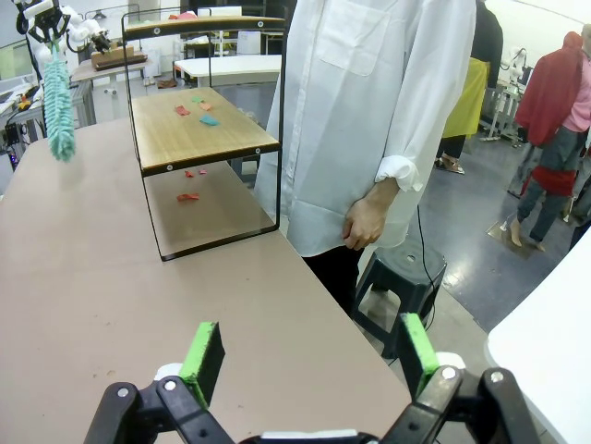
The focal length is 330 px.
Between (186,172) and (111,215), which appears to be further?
(186,172)

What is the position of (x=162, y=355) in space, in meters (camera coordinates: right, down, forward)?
(-0.166, 0.152, 0.371)

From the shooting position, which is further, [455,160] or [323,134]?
[455,160]

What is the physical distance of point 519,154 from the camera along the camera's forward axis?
12.011 feet

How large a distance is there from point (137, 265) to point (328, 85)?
47.2 cm

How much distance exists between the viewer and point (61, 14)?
0.579 meters

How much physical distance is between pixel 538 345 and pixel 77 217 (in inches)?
34.14

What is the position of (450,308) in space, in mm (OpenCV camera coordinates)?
(815, 400, 1596)

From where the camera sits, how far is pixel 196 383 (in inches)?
3.83

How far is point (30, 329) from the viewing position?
14.16 inches

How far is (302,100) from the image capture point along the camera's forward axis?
2.036 feet

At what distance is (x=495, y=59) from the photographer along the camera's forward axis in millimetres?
2194

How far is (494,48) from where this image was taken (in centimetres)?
214.7

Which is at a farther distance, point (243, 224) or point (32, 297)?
point (243, 224)

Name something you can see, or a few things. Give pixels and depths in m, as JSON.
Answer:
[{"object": "stool", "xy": [406, 277], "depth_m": 1.193}, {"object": "shelf", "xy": [199, 139], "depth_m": 0.488}]

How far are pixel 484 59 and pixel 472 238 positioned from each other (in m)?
1.476

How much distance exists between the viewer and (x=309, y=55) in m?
0.577

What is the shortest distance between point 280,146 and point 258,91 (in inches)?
160.34
